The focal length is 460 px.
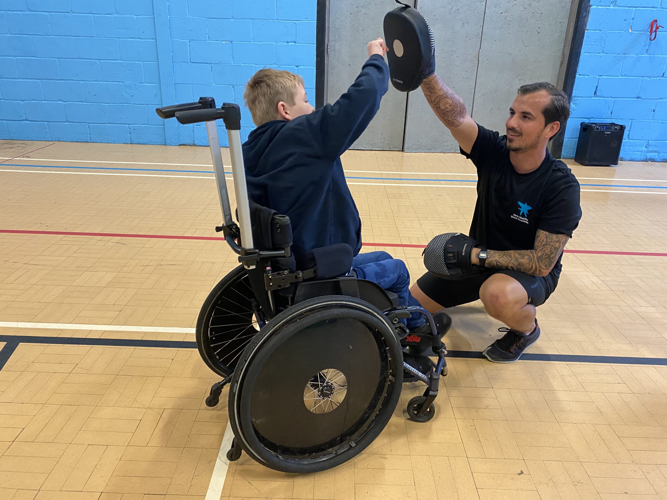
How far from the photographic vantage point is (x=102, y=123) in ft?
18.0

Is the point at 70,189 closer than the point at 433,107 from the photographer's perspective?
No

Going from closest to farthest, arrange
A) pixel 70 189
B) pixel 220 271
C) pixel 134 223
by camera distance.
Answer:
pixel 220 271
pixel 134 223
pixel 70 189

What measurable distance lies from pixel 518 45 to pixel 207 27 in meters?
3.63

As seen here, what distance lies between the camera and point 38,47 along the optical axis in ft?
17.0

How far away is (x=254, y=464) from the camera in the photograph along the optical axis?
145cm

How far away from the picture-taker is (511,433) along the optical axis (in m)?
1.58

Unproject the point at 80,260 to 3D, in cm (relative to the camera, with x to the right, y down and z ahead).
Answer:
(-148, 6, 271)

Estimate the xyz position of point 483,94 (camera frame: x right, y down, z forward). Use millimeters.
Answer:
(1838, -1915, 5672)

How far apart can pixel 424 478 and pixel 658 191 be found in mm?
4454

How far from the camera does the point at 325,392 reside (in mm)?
1358

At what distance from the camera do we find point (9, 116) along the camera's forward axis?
5422mm

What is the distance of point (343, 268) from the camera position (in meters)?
1.35

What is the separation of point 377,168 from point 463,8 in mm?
2168

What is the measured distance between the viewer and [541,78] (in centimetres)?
561

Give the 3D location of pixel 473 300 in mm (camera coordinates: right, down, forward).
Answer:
(634, 227, 2090)

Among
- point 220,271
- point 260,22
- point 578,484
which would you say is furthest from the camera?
point 260,22

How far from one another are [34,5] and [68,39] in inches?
17.6

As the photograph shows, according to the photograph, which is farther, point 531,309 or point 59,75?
point 59,75

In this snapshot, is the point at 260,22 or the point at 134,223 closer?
the point at 134,223

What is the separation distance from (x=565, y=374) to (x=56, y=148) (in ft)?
18.4

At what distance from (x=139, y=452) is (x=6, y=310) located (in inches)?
49.1

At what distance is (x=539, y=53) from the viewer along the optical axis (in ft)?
18.1
